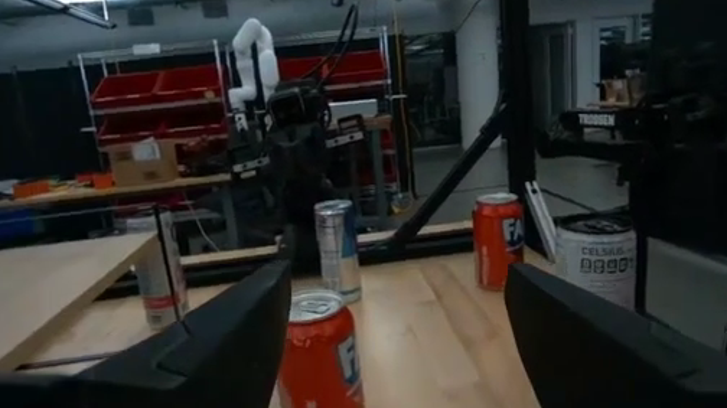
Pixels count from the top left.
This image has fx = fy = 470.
How far is the red can at <322, 372> from where the picture was taken? Tell me briefly.
Answer:
About 33 centimeters.
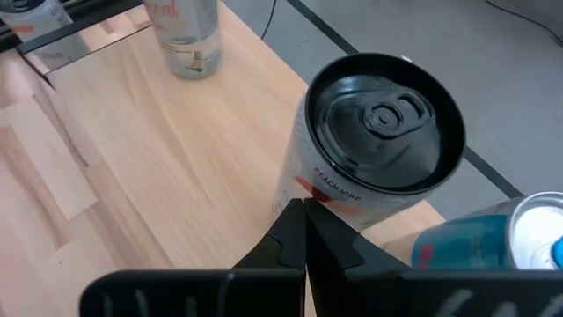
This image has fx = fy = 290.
How far is the black-topped can at <330, 190> from where the picture was taken? Tell me briefly.
Answer:
About 11 centimeters.
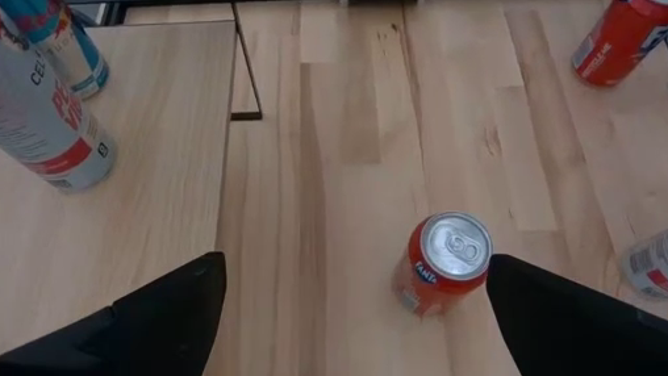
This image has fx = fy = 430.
How far is the point at <542, 124> from where the picture was taken? Tell me briefly.
Answer:
About 51 centimeters.
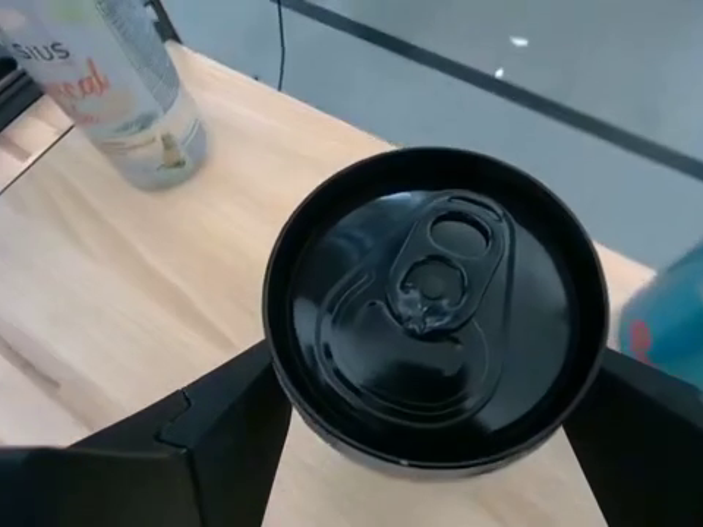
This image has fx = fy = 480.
How far is the point at <497, 84> from where the picture was taken? Tell me briefly.
Answer:
About 143 centimeters.
